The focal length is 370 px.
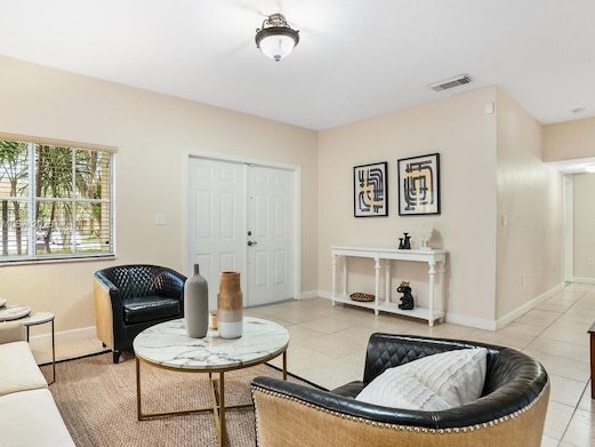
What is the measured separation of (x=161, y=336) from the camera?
6.77 feet

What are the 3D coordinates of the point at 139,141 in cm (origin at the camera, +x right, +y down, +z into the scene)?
(-171, -89, 385)

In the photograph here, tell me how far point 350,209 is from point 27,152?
3940 millimetres

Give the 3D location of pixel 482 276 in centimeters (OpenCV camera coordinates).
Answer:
(198, 57, 409)

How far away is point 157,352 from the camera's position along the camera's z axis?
1.81 m

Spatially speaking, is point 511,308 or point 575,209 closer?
point 511,308

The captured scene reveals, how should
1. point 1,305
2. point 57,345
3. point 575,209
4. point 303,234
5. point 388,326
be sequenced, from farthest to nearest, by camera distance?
1. point 575,209
2. point 303,234
3. point 388,326
4. point 57,345
5. point 1,305

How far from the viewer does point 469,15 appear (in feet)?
8.78

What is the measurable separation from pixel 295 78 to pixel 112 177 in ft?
7.06

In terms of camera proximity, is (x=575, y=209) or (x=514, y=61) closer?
(x=514, y=61)

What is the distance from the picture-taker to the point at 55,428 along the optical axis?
1.24 metres

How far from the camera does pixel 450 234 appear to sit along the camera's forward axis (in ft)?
14.3

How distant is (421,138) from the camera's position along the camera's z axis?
4601 mm

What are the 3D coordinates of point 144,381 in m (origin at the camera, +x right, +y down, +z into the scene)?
(-1.10, 1.13, 2.54)

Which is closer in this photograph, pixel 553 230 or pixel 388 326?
pixel 388 326

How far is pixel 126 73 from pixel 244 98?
1324mm

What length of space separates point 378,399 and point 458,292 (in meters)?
3.60

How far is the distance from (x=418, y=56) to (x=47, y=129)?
135 inches

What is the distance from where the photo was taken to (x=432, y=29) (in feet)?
9.33

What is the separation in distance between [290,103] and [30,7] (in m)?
2.72

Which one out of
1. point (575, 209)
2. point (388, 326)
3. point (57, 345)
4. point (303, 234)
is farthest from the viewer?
point (575, 209)

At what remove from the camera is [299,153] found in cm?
556

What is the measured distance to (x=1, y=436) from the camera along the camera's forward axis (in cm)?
115
